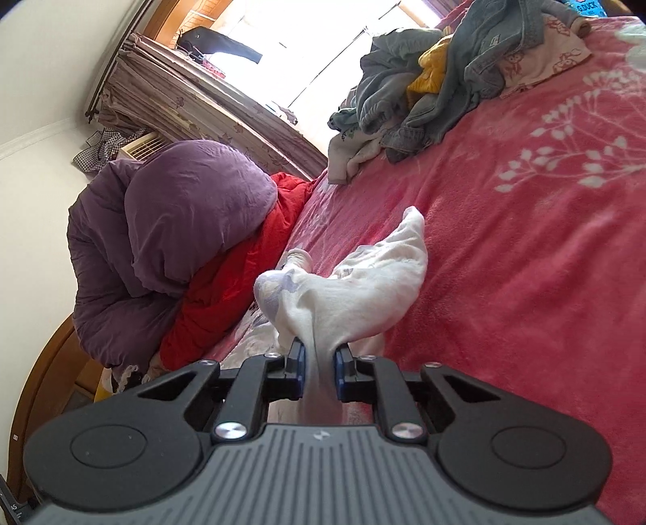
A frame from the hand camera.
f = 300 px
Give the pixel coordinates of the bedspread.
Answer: (545,282)
